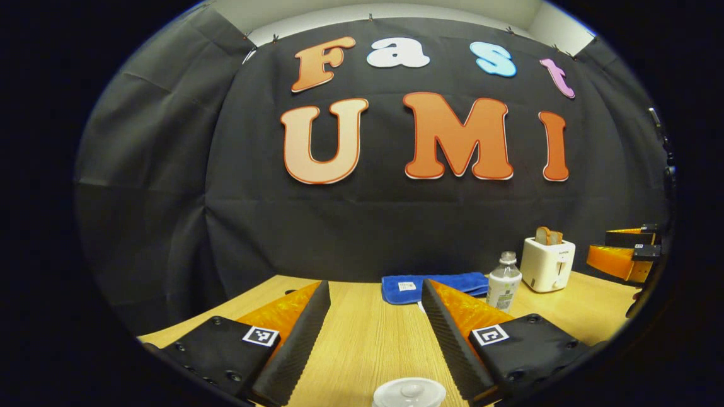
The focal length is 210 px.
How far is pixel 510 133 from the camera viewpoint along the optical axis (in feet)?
1.60

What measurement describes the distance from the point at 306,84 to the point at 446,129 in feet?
1.78

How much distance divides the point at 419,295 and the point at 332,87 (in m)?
0.84

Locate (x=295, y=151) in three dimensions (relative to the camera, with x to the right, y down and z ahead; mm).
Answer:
(-229, -199, 641)

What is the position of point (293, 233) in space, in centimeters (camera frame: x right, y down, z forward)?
(-23.8, 11.8, 66.3)

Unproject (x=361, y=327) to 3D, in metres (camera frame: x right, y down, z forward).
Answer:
(-0.006, 0.332, 0.393)

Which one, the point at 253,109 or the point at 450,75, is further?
the point at 253,109

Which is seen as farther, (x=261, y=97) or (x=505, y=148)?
(x=261, y=97)

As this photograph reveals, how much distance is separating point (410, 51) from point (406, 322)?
1.01 metres

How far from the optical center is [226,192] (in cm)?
63.3

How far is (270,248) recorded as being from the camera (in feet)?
2.20

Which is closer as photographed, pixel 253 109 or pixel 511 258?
pixel 511 258

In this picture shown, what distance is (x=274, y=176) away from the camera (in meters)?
0.65

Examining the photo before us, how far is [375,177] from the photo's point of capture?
24.34 inches

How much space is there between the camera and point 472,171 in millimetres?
543

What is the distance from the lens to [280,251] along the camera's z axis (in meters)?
0.67

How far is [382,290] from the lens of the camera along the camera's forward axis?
0.60 m

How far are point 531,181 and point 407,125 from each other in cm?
47.5

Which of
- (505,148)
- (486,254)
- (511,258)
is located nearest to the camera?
(511,258)

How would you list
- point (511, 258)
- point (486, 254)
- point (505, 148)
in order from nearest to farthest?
point (511, 258), point (505, 148), point (486, 254)

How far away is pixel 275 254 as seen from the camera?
674 mm

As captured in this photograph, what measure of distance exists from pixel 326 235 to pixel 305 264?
15.1 centimetres

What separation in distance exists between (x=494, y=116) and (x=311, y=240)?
0.78 metres
